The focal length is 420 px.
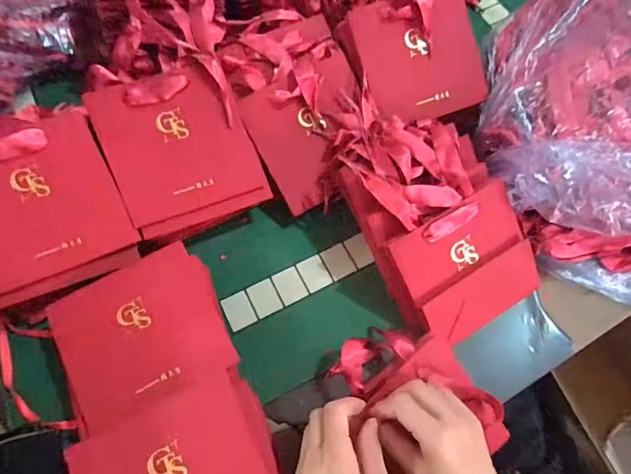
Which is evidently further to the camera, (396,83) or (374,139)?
(396,83)

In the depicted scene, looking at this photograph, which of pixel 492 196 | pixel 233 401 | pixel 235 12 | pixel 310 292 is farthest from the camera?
pixel 235 12

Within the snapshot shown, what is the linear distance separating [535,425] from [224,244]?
17.63 inches

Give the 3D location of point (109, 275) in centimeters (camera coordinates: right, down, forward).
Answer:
(-20.5, 4.0, 43.3)

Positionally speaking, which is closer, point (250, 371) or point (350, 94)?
point (250, 371)

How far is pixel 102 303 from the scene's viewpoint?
0.42m

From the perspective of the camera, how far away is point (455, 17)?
1.600 feet

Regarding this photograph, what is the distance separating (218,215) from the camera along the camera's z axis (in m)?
0.47

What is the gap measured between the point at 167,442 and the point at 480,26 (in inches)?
26.07

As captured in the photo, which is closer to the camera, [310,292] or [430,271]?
[430,271]

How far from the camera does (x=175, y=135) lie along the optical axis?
1.484 ft

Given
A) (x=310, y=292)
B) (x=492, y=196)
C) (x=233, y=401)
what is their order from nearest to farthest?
(x=233, y=401), (x=492, y=196), (x=310, y=292)

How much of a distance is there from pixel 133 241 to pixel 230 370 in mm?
167

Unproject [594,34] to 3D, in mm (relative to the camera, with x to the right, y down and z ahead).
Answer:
(303, -219, 446)

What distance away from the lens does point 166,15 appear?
0.51 m

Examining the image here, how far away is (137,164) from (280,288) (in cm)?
19.5

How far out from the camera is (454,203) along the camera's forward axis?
416 mm

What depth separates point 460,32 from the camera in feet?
1.62

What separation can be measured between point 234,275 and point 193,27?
10.99 inches

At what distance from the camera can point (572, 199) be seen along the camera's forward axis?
1.283 feet

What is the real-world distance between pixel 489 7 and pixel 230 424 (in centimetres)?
65.7

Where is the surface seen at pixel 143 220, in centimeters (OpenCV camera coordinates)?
(-17.6, -1.6, 44.7)

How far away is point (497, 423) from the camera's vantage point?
1.285 feet
